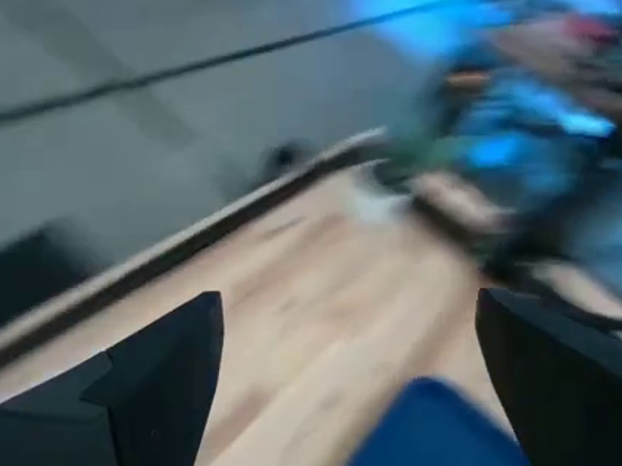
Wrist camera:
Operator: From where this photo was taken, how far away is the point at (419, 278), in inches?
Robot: 32.3 in.
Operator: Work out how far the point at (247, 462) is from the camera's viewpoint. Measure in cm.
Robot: 52.9 cm.
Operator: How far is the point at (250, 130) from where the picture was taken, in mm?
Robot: 2445 mm.
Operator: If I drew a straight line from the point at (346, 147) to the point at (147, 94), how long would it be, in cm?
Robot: 172.8 cm.
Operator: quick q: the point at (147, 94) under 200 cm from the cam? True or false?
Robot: False.
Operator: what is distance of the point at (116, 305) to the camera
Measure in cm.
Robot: 60.1 cm.
